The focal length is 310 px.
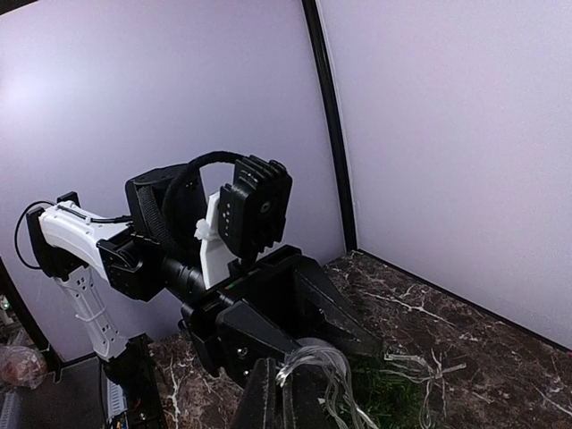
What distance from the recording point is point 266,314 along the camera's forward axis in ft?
0.617

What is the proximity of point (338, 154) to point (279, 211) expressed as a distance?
79.3 cm

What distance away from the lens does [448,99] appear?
54.5 cm

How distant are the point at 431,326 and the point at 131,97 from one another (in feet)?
2.850

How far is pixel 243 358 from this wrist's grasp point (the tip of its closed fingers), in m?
0.088

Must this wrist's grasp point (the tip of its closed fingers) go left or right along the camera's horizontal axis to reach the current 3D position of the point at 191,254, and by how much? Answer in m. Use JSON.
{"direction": "left", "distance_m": 0.071}

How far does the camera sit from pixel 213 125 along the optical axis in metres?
0.745

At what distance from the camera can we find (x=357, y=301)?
74.9 centimetres

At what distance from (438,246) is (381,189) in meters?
0.231

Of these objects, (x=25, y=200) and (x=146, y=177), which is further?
(x=25, y=200)

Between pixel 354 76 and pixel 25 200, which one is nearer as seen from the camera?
pixel 25 200

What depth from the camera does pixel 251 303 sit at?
0.183m

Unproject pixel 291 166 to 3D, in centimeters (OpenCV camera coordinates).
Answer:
(4.1, -14.0, 88.0)

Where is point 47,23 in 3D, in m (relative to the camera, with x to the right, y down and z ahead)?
(-0.541, -0.450, 0.480)

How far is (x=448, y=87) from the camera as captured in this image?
0.533 meters

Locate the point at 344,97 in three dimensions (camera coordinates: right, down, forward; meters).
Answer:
(0.195, -0.342, 0.836)

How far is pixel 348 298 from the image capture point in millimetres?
765

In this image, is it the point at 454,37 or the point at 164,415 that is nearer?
the point at 454,37

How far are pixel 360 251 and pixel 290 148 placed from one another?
405 mm

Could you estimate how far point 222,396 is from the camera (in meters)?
0.543

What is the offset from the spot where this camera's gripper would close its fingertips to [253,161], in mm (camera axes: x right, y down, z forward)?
(-13, -81, 70)

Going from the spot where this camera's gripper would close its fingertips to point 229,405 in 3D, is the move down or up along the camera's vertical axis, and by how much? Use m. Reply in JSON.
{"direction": "down", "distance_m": 0.323}

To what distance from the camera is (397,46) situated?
0.601m

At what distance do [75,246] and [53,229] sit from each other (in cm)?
6.3

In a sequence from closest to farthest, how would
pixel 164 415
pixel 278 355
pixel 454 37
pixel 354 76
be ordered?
pixel 278 355 < pixel 454 37 < pixel 164 415 < pixel 354 76

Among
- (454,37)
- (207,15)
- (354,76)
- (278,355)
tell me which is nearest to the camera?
(278,355)

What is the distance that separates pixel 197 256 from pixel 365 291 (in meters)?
0.634
